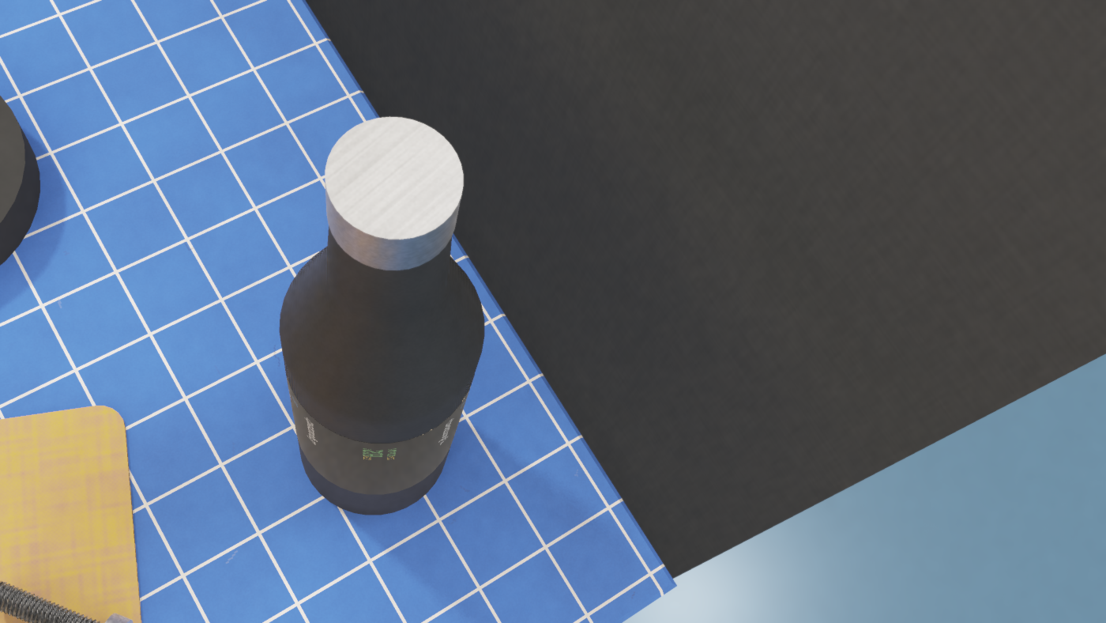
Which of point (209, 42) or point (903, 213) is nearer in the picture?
point (903, 213)

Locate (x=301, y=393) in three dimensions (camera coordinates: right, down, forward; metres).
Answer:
(-0.074, 0.024, 0.326)

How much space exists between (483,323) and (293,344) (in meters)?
0.06

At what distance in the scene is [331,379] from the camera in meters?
0.31

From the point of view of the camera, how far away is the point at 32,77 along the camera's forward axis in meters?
0.49

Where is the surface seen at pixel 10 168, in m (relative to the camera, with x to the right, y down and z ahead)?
(-0.217, -0.057, 0.446)

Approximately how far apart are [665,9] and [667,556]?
1.626 ft

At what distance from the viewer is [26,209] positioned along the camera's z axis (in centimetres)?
45.5

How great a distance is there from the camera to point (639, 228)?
25.54 inches

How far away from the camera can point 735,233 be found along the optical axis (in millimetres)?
558

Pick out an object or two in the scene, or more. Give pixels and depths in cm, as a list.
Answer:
- bottle [382, 321]: 28.1 cm

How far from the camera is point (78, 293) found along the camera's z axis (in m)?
0.46

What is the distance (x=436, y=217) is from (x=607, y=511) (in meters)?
0.25

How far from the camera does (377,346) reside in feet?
0.96

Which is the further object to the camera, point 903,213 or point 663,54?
point 663,54

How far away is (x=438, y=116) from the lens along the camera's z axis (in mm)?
862

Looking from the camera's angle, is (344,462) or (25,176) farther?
(25,176)

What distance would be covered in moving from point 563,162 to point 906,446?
0.29 metres
